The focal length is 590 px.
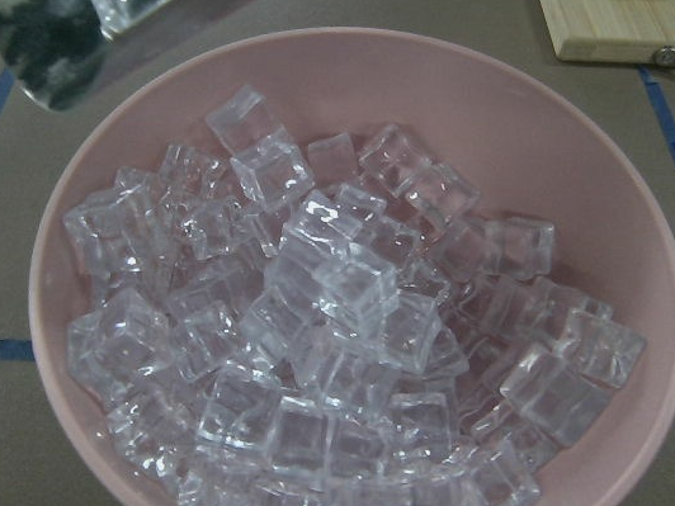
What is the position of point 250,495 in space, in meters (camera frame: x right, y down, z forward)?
(-0.025, 0.069, 0.168)

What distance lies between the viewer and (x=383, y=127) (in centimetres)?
26.2

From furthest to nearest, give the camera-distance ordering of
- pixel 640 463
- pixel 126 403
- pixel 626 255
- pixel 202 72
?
pixel 202 72 → pixel 626 255 → pixel 126 403 → pixel 640 463

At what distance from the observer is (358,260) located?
0.21 meters

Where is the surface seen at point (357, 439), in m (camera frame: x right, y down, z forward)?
(0.006, 0.059, 0.189)

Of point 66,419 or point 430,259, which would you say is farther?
point 430,259

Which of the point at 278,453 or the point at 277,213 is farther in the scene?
the point at 277,213

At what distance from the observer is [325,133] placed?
0.26 metres

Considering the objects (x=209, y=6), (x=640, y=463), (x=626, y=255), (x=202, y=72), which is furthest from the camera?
(x=202, y=72)

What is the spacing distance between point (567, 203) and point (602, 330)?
0.06 m

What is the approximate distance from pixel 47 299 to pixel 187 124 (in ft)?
0.31

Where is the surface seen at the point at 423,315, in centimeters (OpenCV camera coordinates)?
(3.0, 2.2, 21.1)

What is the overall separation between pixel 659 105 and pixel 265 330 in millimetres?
303

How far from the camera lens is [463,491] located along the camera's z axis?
17.2 cm

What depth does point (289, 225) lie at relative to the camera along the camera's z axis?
22.5 cm

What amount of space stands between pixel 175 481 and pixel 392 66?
0.18 meters

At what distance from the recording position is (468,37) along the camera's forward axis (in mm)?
395

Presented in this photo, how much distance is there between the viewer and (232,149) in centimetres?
24.0

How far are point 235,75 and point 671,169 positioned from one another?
25.8 centimetres

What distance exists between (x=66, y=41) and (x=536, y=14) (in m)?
0.37

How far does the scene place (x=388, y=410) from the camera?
196 mm

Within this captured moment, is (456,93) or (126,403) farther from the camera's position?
(456,93)

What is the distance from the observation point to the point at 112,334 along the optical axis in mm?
183
